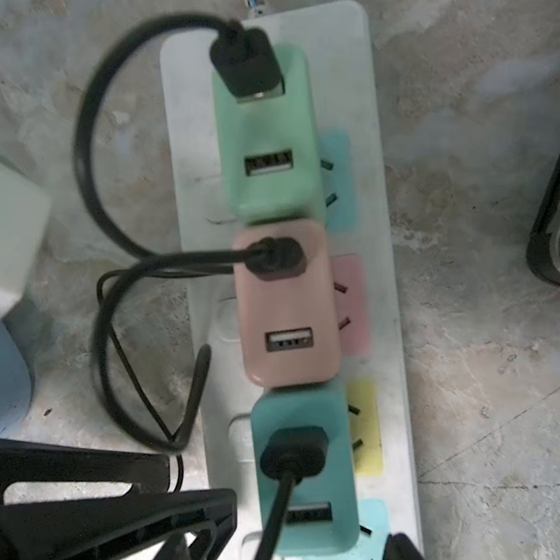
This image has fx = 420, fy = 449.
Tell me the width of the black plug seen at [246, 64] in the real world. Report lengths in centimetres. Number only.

1.3

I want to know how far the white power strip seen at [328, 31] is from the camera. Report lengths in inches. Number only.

5.9

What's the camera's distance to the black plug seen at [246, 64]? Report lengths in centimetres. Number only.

9.0

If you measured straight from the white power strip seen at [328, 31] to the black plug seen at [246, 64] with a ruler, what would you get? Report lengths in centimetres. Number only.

7.8

